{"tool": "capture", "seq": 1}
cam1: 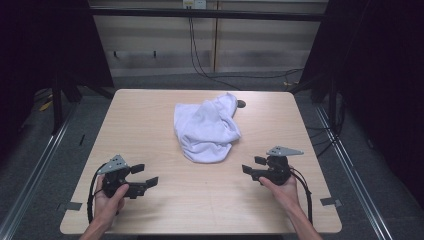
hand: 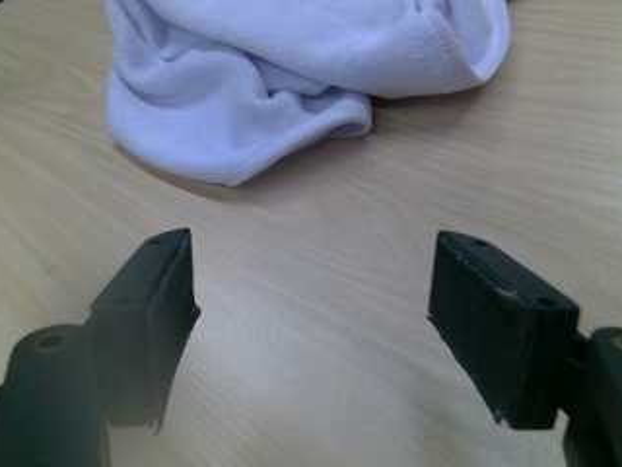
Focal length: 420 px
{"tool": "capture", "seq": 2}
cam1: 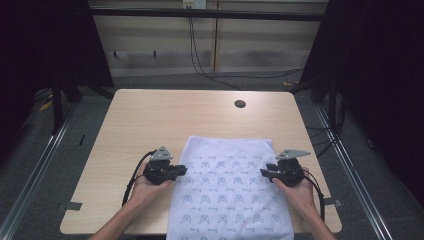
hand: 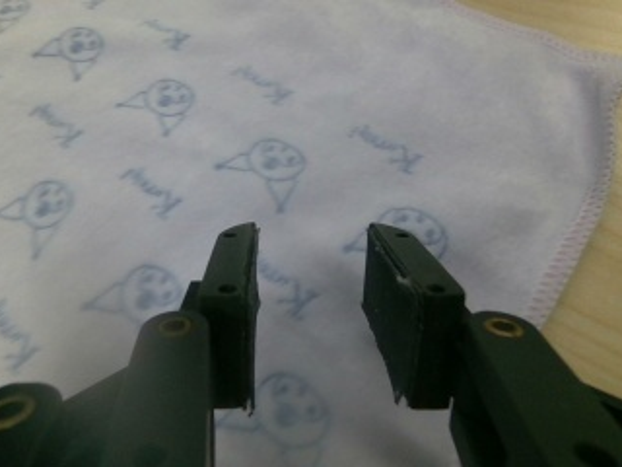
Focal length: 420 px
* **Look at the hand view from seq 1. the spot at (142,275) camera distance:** 7.6 cm
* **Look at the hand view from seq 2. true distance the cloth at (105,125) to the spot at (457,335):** 14.1 cm
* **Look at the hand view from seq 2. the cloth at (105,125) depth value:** 15.2 cm
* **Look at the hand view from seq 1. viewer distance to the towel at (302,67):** 20.1 cm
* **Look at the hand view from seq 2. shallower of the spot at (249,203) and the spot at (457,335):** The spot at (457,335)
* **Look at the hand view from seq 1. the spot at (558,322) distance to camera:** 6.8 cm
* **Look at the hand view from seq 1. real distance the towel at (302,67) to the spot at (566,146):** 12.1 cm
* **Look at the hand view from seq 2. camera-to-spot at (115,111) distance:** 15.6 cm
